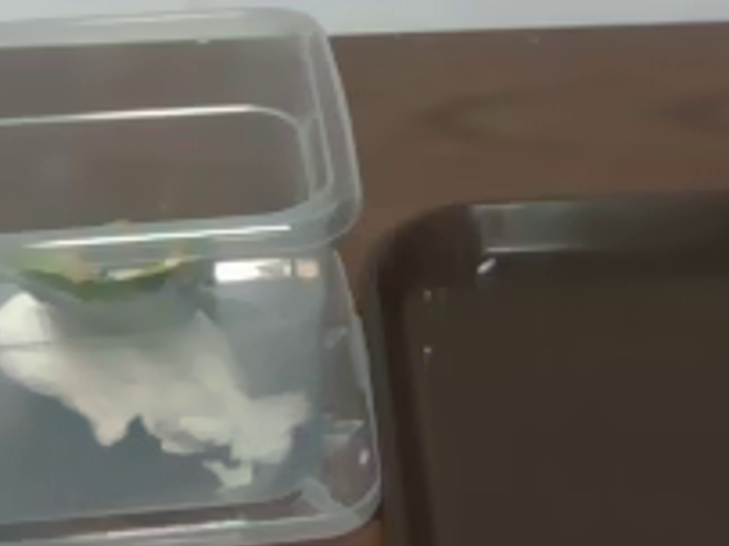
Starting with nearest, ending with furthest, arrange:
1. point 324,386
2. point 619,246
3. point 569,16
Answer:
point 324,386
point 619,246
point 569,16

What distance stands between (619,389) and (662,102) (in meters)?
0.21

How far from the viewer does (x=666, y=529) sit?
1.062 ft

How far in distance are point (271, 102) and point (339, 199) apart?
109 mm

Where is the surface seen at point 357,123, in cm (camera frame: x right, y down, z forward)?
(-0.4, -6.7, 52.2)

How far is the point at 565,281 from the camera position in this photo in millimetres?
419

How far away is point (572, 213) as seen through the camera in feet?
1.41

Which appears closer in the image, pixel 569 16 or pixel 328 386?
pixel 328 386

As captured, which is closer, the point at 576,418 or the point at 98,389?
the point at 98,389

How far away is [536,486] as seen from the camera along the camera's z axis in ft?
1.10

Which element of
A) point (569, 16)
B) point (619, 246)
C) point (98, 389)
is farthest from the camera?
point (569, 16)

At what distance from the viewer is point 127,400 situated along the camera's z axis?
0.984ft

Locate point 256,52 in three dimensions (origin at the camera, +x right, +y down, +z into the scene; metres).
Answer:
(-0.034, -0.070, 0.363)

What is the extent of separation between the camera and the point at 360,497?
0.33 meters

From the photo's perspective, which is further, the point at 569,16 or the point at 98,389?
the point at 569,16

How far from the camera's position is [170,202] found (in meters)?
0.40

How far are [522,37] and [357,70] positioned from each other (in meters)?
0.09

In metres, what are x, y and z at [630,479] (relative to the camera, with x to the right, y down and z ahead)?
(0.075, 0.058, 0.339)

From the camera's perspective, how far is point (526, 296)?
413 mm

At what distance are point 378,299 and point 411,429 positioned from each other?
0.179 feet

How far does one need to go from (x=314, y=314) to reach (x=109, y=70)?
5.43 inches

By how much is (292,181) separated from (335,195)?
0.10 metres

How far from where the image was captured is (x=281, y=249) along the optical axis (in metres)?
0.27
